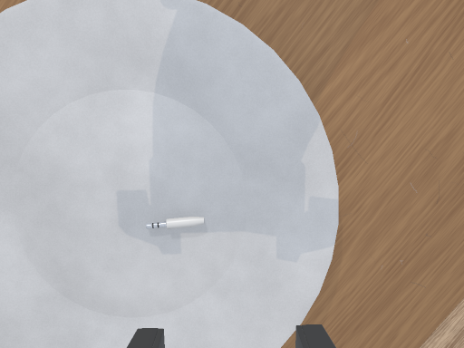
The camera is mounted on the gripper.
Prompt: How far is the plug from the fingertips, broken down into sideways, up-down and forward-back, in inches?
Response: left by 1.3 inches / up by 1.4 inches / forward by 2.7 inches

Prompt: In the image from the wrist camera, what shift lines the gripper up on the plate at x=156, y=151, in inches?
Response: left by 1.9 inches / up by 3.2 inches

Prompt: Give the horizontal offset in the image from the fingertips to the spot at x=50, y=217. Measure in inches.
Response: left by 4.7 inches

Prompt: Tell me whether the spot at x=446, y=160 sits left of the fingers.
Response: no

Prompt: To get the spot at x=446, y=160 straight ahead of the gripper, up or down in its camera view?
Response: up

